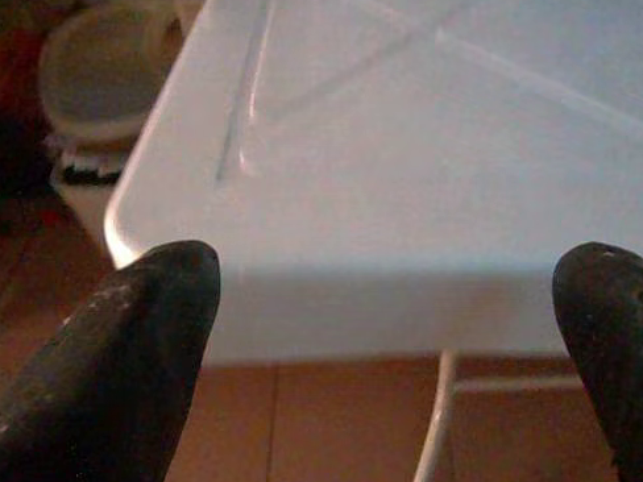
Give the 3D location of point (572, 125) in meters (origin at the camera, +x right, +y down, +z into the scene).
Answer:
(0.079, -0.036, 0.165)

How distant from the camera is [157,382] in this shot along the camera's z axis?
0.241ft

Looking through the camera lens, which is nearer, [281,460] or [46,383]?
[46,383]

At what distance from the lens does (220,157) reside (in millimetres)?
159

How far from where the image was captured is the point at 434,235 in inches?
5.24

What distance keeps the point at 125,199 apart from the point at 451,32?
5.52 inches

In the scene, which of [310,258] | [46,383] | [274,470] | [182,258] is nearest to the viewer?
[46,383]

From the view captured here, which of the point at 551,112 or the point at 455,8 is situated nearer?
the point at 551,112

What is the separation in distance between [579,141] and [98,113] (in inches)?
34.94

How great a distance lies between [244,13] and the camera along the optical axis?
0.227 meters

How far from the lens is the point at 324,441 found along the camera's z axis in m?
0.820

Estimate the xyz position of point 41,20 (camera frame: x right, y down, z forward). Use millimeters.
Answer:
(-530, -419, 1050)

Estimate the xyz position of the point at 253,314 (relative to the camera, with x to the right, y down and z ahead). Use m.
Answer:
(-0.017, 0.019, 0.136)

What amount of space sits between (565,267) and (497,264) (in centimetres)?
2.9

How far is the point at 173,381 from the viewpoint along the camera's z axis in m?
0.079

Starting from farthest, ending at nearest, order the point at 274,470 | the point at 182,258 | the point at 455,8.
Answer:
the point at 274,470 > the point at 455,8 > the point at 182,258

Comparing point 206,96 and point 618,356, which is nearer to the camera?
point 618,356

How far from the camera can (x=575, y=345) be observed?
90 mm

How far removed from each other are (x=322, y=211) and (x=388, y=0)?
13.5 centimetres

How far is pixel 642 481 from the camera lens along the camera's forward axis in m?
0.070

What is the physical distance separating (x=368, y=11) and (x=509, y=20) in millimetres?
58

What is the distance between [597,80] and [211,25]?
14.9 cm

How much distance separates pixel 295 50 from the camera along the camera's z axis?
203 millimetres
